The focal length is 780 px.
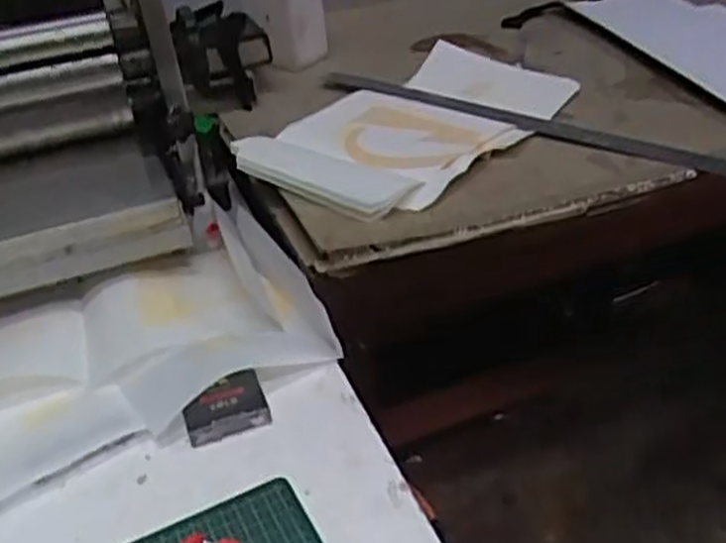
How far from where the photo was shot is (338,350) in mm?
635

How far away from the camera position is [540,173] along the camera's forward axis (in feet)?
2.249

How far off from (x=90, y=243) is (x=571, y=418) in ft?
2.999

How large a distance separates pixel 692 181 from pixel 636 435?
2.414ft

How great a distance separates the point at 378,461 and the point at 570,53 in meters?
0.591

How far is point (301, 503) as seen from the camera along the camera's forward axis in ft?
1.694

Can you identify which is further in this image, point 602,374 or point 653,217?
point 602,374

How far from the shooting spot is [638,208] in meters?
0.676

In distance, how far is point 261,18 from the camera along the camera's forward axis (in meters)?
1.096

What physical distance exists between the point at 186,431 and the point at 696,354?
1004 millimetres

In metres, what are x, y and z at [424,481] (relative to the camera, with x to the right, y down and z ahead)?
(0.105, 0.355, 1.316)

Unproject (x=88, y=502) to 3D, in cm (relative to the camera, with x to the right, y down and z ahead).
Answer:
(-19.0, 16.1, 53.9)

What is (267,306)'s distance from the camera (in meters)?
0.691

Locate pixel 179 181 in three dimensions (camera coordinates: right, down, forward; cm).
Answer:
(-18.3, -8.9, 77.2)

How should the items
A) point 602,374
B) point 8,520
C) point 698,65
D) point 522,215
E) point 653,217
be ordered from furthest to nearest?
point 602,374
point 698,65
point 653,217
point 522,215
point 8,520

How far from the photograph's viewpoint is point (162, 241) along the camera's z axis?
71.4 centimetres

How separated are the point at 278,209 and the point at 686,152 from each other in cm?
38.3

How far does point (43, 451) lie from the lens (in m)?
0.582

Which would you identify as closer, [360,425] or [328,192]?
[360,425]

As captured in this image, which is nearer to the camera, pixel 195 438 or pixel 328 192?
pixel 195 438

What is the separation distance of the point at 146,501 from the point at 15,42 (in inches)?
18.22

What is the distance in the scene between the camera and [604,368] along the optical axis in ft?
4.278

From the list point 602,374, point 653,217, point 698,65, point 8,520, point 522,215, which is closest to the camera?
point 8,520
